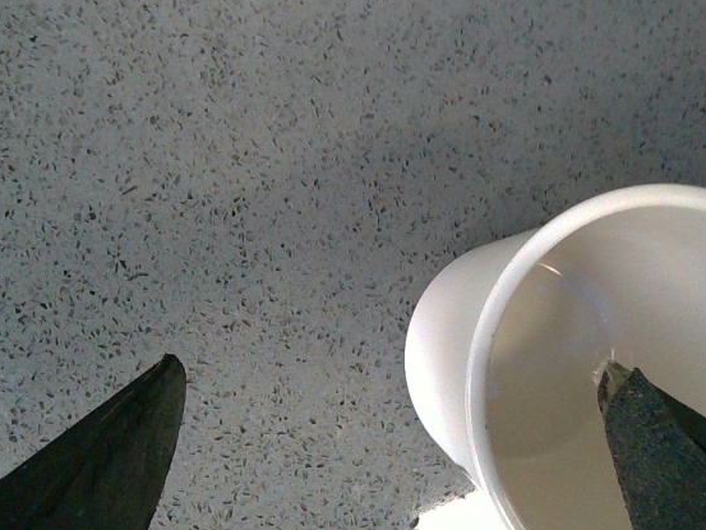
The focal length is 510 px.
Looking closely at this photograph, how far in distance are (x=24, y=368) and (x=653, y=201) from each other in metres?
0.195

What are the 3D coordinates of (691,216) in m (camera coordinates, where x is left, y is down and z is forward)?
(-0.073, -0.010, 0.111)

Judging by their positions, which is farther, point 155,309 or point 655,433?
point 155,309

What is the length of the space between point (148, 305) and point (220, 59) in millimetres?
95

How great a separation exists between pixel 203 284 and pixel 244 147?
0.053 metres

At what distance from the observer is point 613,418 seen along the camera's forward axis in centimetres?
9.7

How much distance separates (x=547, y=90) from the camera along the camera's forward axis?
20.6 cm

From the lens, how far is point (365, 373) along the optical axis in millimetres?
188

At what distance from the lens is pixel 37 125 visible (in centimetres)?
18.1

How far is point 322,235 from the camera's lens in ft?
0.621

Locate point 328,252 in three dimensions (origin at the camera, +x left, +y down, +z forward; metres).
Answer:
(0.009, -0.005, 0.189)

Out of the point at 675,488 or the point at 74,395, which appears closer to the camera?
the point at 675,488

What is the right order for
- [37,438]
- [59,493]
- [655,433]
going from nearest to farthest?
[59,493] → [655,433] → [37,438]

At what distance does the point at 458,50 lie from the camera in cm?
20.2

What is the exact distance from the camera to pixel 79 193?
180mm

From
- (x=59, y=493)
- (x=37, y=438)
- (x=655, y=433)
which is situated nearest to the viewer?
(x=59, y=493)

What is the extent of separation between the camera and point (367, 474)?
18.5cm

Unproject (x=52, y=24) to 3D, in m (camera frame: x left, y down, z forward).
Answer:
(0.111, -0.089, 0.185)

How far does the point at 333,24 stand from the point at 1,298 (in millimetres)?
158

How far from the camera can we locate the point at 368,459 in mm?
185

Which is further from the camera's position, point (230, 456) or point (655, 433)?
point (230, 456)

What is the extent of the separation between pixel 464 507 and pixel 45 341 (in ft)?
0.533

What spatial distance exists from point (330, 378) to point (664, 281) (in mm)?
112
